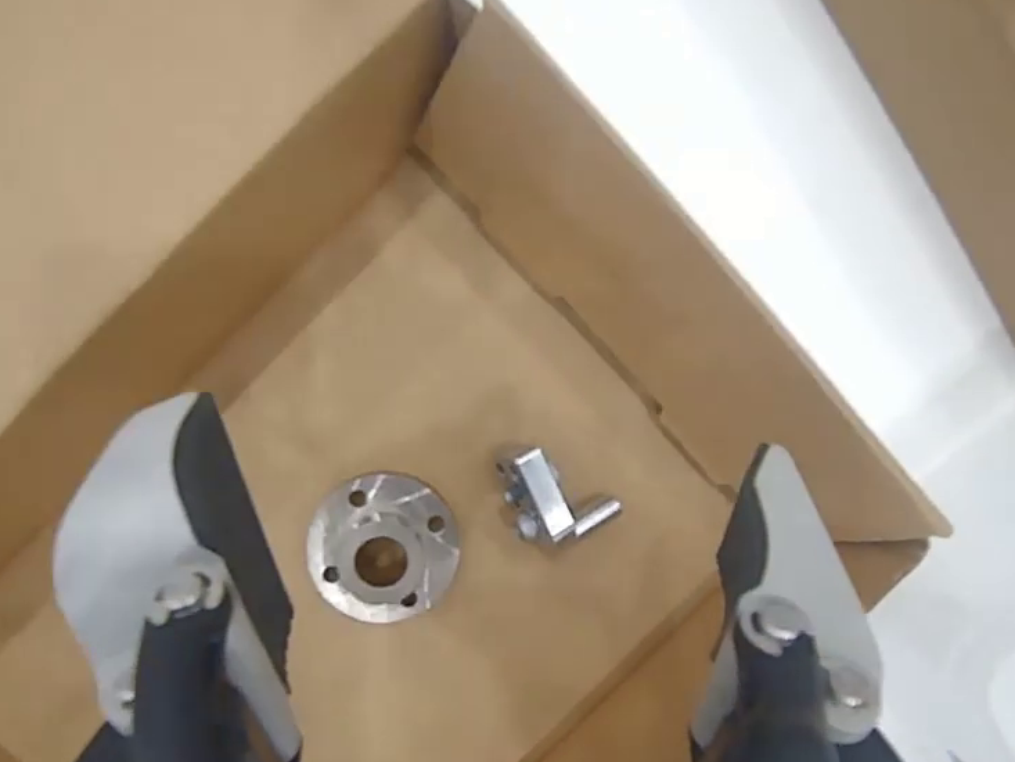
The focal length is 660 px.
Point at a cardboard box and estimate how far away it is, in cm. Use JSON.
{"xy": [28, 78], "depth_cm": 17.3}
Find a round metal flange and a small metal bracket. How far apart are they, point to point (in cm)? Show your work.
Round metal flange: pixel (385, 556), depth ≈ 25.1 cm
Small metal bracket: pixel (533, 480), depth ≈ 24.2 cm
Difference across the image ≈ 6.2 cm
Depth difference = 25.1 - 24.2 = 0.9 cm
Straight-line distance = √(difference across the image² + depth difference²) = √(6.2² + 0.9²) = 6.3 cm
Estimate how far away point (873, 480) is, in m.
0.198
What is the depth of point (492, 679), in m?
0.259
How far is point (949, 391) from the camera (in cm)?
26.5
